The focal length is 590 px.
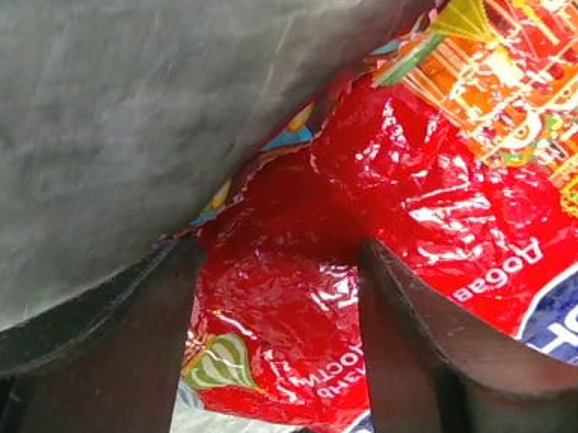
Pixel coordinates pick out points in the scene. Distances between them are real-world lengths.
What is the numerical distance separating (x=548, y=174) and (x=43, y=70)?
0.384 feet

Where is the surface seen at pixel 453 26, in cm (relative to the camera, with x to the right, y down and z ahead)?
(3.6, -4.2, 12.8)

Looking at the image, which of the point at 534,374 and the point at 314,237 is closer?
the point at 534,374

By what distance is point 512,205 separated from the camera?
5.81 inches

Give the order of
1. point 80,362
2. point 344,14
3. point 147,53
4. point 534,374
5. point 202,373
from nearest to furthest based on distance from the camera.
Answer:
1. point 534,374
2. point 80,362
3. point 147,53
4. point 344,14
5. point 202,373

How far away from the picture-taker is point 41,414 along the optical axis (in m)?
0.064

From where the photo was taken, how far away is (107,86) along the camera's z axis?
119mm

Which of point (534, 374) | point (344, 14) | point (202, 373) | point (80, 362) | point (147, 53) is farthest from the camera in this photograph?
point (202, 373)

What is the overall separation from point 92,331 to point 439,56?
0.092 m

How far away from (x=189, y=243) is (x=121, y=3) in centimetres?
5.7

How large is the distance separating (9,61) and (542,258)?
0.444ft

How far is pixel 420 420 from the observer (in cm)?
7.4

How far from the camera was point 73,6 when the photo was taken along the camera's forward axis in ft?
0.344

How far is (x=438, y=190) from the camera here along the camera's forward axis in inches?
5.63

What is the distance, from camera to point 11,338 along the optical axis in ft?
0.271

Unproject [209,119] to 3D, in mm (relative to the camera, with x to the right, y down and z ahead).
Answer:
(-19, -23, 138)

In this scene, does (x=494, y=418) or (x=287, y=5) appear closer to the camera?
(x=494, y=418)

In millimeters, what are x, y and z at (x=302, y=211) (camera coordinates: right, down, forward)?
(3, -1, 144)

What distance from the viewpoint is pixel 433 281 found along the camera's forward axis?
157 millimetres

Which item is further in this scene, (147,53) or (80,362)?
(147,53)

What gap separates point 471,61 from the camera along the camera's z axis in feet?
0.425

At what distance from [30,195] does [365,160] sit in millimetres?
74

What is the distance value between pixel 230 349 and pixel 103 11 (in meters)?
0.095
